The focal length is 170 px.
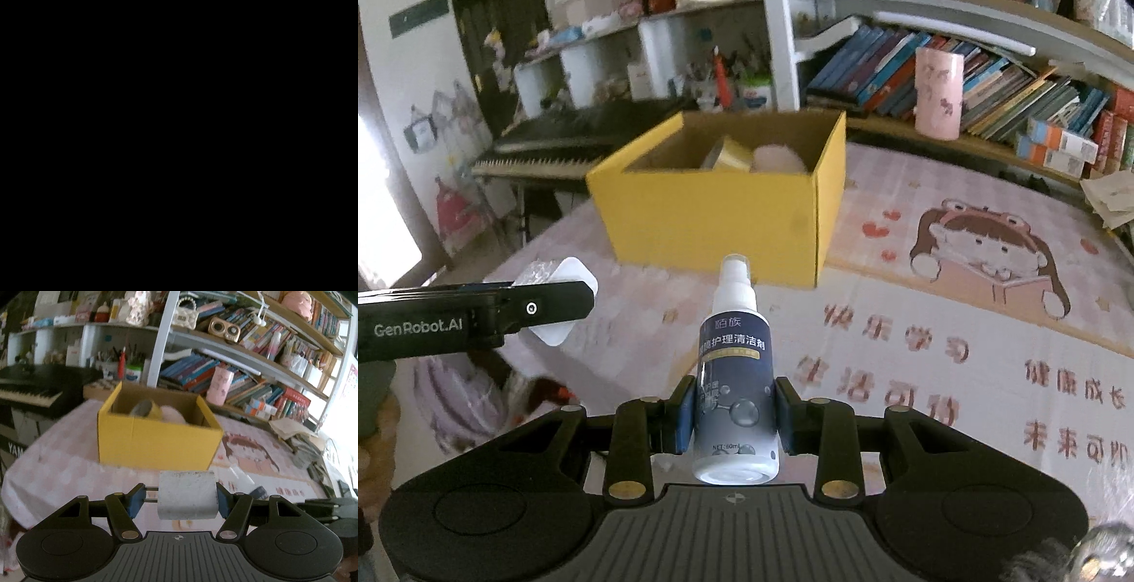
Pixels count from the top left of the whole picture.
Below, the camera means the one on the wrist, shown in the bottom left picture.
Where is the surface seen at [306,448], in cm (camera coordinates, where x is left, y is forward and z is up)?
(-56.6, 59.5, -1.5)

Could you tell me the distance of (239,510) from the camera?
7.8 cm

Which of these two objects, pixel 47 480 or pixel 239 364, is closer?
pixel 47 480

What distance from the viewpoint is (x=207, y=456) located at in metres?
0.34

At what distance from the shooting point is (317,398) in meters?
0.85

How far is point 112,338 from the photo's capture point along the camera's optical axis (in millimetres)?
782

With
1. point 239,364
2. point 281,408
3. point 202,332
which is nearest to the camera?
point 202,332

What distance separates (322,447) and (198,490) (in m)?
0.78

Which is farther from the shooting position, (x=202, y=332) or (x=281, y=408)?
(x=281, y=408)

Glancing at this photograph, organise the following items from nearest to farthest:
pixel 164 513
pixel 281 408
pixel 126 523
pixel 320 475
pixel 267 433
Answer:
pixel 126 523
pixel 164 513
pixel 320 475
pixel 267 433
pixel 281 408

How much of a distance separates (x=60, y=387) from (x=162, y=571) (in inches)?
28.15

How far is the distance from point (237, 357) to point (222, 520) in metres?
0.79

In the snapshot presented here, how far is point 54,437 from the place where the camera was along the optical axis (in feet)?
1.08

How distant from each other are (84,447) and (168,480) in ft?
0.96

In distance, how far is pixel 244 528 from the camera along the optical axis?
63mm

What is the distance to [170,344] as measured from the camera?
0.80 meters

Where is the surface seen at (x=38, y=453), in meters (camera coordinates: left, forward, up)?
(0.315, 0.274, -0.019)

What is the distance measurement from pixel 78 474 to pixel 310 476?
74.7 cm

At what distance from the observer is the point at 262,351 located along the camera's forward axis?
62.9 centimetres

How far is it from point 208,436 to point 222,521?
16.2cm

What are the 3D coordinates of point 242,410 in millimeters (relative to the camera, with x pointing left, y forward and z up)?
(-309, 771, 171)

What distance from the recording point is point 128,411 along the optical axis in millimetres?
468

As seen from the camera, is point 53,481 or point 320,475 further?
point 320,475
